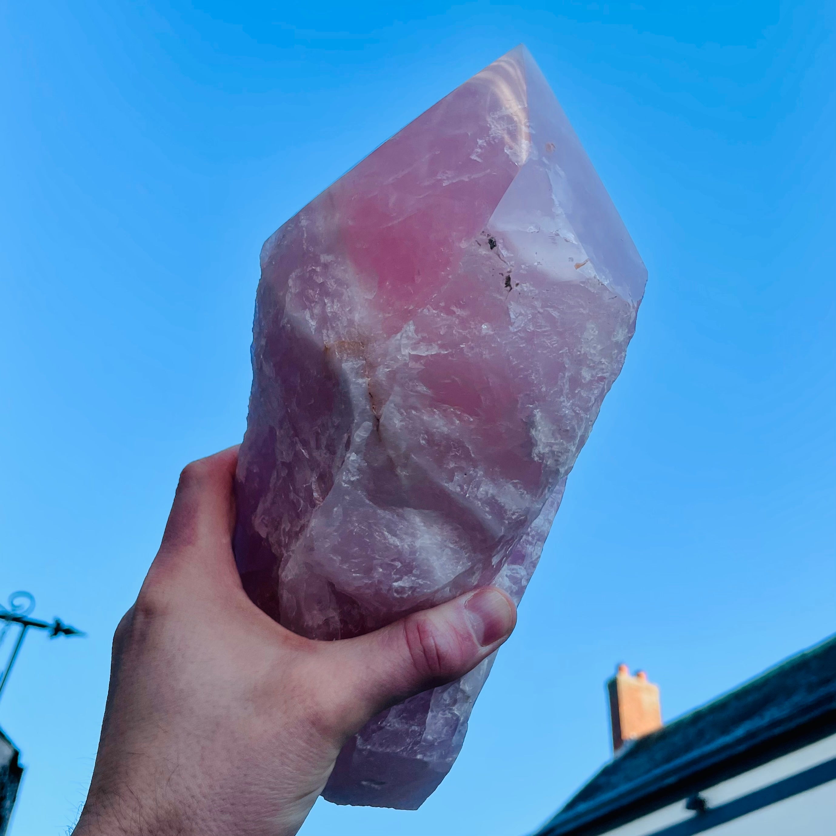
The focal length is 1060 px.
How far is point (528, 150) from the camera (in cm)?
38.2
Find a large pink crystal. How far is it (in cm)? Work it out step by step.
Position in the image: (428, 386)
Edge pixels: (329, 796), (522, 47)
Size in pixels = √((522 - 329)² + (796 - 47)²) = 773 px
Physical size ≈ 28.0 cm
Depth = focal length · physical size / size in pixels = 1060 · 28.0 / 773 = 38.4 cm
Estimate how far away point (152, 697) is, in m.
0.38
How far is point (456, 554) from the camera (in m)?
0.39
